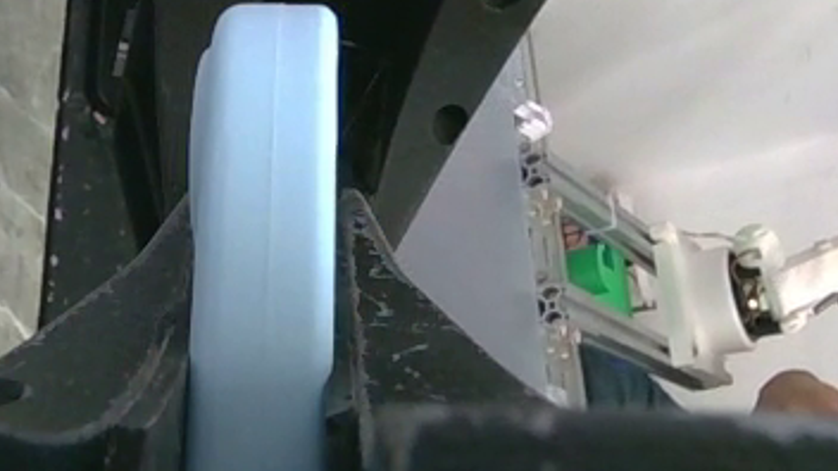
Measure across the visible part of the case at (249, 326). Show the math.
Real size ≈ 1.1 cm
Edges: (191, 325), (334, 329)
Size in pixels = √((334 - 191)² + (329 - 325)²) = 143 px
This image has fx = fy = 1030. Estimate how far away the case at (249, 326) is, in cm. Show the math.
Depth = focal length · real size / size in pixels = 1030 · 1.1 / 143 = 7.9 cm
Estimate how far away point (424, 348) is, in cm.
8.7
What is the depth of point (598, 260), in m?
0.940
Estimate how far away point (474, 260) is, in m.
0.773
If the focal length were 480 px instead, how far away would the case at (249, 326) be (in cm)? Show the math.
Depth = focal length · real size / size in pixels = 480 · 1.1 / 143 = 3.7 cm
